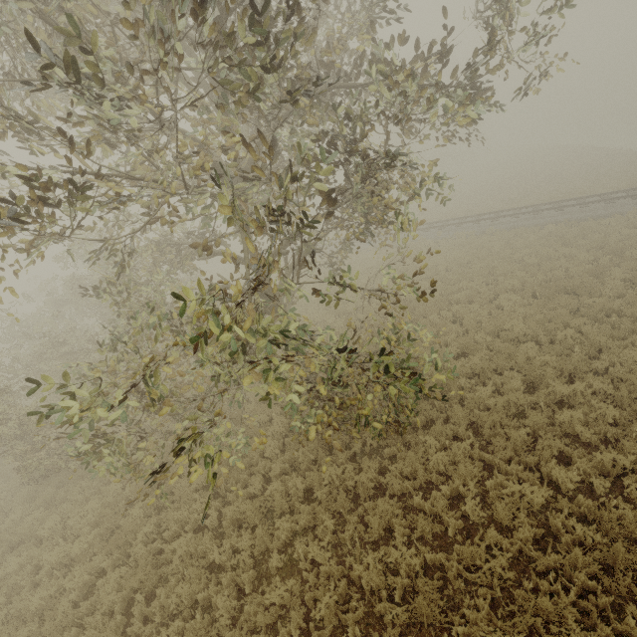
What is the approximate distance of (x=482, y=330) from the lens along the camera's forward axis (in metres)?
12.1

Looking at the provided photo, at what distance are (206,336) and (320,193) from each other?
3.38m

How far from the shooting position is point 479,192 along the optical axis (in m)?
34.5

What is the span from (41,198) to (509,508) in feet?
31.1

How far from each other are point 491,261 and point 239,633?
59.0 feet

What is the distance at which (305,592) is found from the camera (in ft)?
21.4

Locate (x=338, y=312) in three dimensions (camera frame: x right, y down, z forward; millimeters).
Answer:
(1090, -346, 17016)

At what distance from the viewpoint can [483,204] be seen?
28719 mm

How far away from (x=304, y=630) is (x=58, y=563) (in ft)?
23.7

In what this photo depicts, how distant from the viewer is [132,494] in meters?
10.1

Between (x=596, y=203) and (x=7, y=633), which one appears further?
(x=596, y=203)

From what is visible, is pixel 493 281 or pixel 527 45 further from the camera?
pixel 493 281

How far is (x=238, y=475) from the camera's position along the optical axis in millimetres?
9391

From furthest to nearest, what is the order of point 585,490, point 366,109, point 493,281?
1. point 493,281
2. point 585,490
3. point 366,109

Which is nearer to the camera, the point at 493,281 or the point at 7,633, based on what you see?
the point at 7,633

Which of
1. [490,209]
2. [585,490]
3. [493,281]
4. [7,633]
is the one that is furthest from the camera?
[490,209]

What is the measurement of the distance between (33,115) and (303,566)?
9327 mm

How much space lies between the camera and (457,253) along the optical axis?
64.7 ft

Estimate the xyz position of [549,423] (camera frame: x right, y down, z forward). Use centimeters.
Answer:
(605, 274, 832)

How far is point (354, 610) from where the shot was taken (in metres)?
6.05

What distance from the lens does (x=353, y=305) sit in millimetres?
17156

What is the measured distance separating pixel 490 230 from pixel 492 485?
19.3 metres
